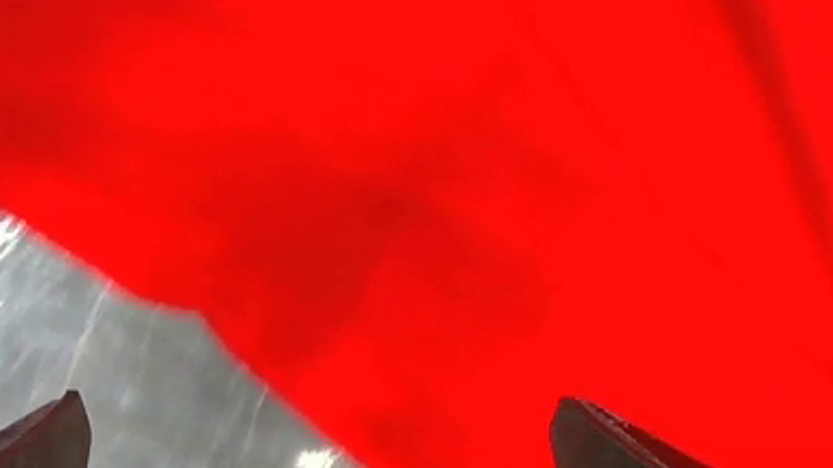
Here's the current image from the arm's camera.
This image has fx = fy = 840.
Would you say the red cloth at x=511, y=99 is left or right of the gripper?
Aligning the TCP with the red cloth requires a shift to the right.

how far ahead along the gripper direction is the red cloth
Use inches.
For the fingertips to be even with the red cloth, the arm must advance 3.7 inches.

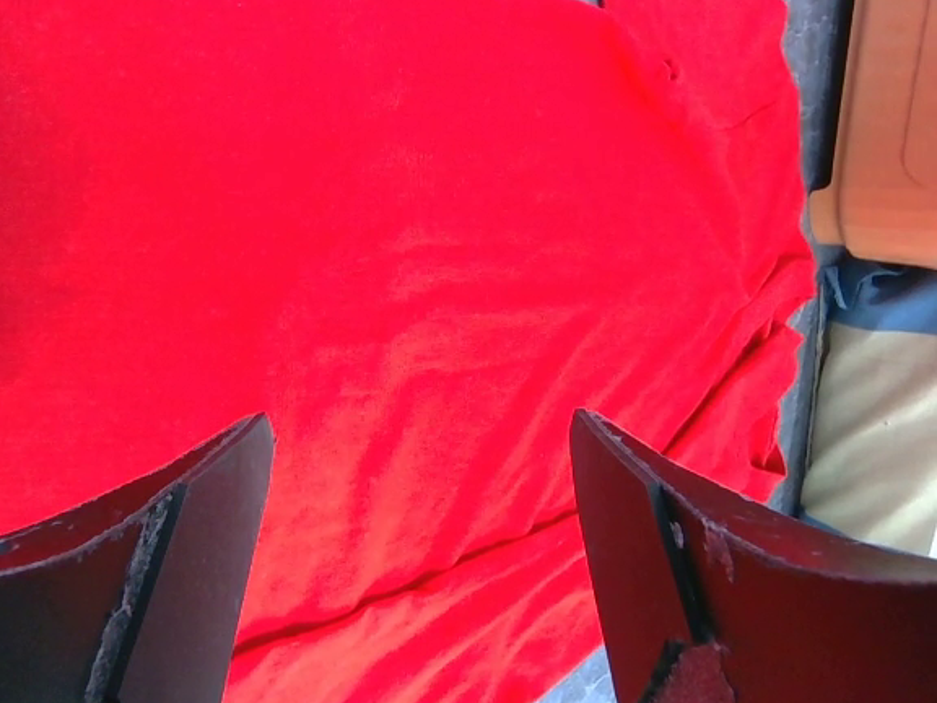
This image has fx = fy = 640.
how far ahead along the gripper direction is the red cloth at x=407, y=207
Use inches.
For the fingertips to be even with the red cloth at x=407, y=207, the arm must advance 4.3 inches.

